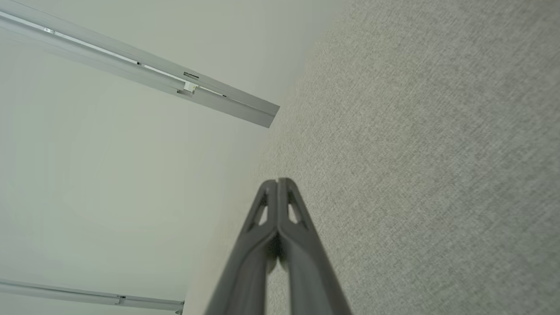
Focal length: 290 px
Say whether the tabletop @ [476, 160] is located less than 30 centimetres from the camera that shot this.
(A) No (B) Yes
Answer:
(B) Yes
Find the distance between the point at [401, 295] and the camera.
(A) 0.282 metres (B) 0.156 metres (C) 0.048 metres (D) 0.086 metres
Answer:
(B) 0.156 metres
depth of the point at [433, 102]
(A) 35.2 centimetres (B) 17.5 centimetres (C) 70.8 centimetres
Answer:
(B) 17.5 centimetres
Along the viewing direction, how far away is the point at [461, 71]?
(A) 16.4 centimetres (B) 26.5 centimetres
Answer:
(A) 16.4 centimetres
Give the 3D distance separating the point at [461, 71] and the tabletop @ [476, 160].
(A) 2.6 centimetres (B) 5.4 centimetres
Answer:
(B) 5.4 centimetres
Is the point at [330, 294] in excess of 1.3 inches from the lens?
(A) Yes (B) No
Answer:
(A) Yes
